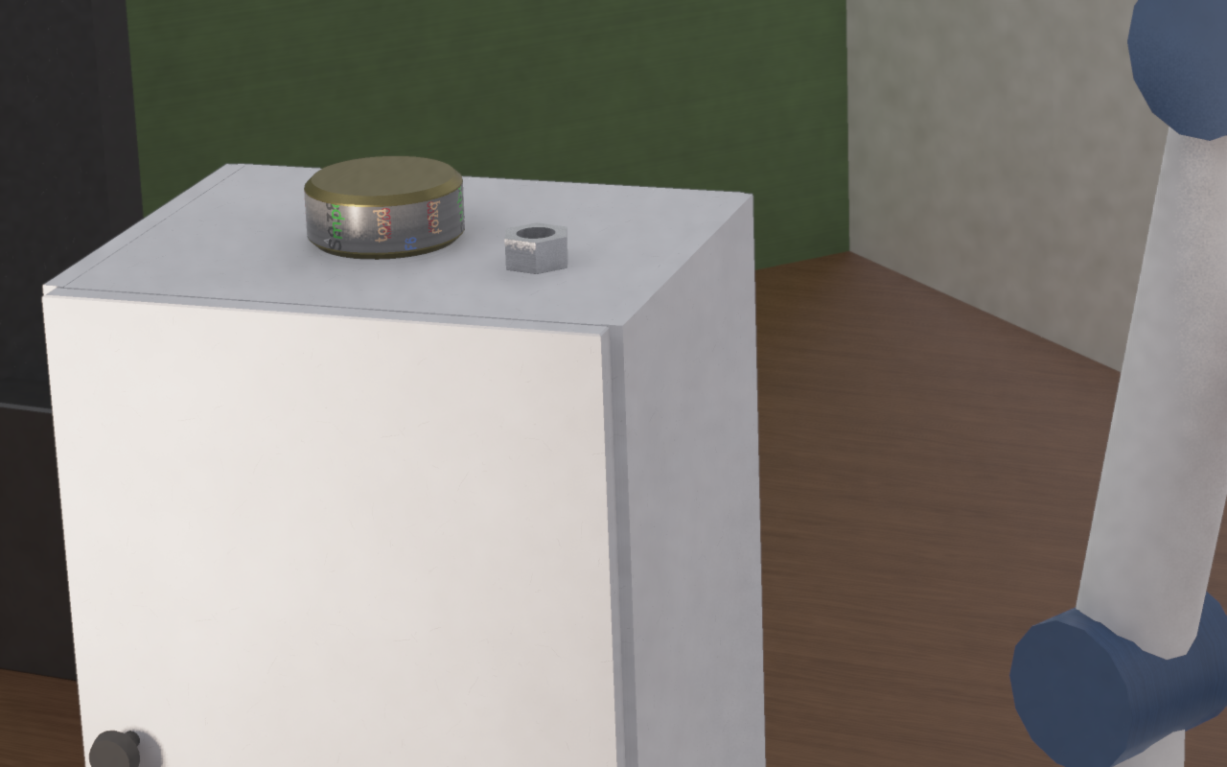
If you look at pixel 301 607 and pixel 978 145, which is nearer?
pixel 301 607

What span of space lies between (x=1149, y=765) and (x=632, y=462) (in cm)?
47.7

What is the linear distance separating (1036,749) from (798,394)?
135.1cm

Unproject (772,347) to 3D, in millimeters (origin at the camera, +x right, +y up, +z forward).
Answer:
(263, 60, 5803)

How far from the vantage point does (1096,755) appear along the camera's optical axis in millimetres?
2055

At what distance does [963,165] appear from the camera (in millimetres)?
5915

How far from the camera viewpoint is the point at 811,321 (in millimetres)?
5924

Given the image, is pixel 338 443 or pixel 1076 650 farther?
pixel 1076 650

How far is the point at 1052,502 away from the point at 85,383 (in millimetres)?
3408

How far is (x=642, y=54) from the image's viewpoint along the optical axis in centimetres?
597.0

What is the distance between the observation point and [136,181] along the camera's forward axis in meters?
4.52

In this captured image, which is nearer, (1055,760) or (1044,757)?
(1055,760)

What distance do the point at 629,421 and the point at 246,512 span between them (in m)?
0.21

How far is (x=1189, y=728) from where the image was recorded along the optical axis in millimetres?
2094

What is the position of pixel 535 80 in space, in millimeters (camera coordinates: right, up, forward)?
(-131, 510, 5881)

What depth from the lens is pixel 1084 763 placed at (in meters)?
2.06

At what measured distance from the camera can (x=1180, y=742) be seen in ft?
6.85

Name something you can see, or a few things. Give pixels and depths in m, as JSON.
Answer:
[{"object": "nut", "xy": [536, 248], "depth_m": 1.810}]
